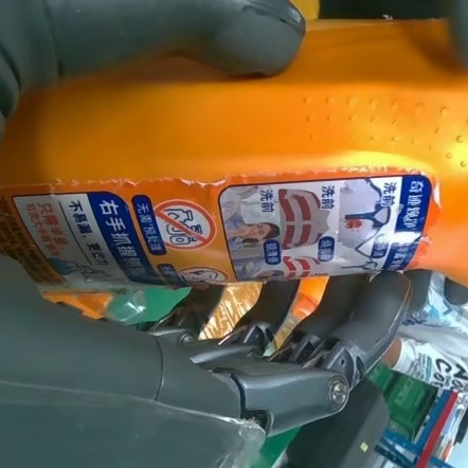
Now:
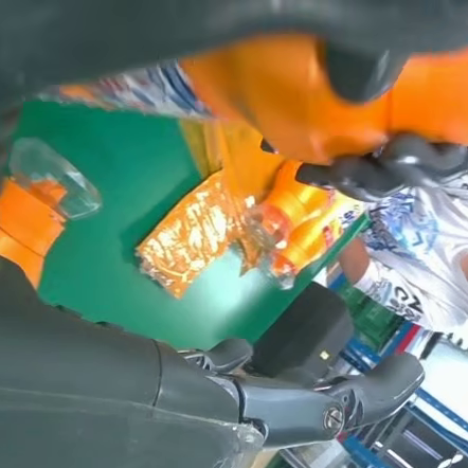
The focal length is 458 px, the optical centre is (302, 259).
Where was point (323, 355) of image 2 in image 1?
[363, 446]
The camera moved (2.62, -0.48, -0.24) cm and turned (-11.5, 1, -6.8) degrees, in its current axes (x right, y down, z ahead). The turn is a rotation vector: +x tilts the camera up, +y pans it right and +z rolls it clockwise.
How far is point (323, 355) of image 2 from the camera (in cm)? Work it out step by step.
Match in image 1: (363, 446)
Lens distortion: small
With the camera's turn undone = (363, 446) rotated by (11.5, -1, 6.8) degrees = (336, 351)
Shift in x = 336 - 323 = 13 px
Pixels from centre = 336 - 302 = 34 px
Depth = (focal length × move right - pixels from centre × move ahead) / shift = (458 × 2.62 - 34 × (-0.24)) / 13 = (1199.96 - (-8.16)) / 13 = 1208.12 / 13 = 92.9 cm
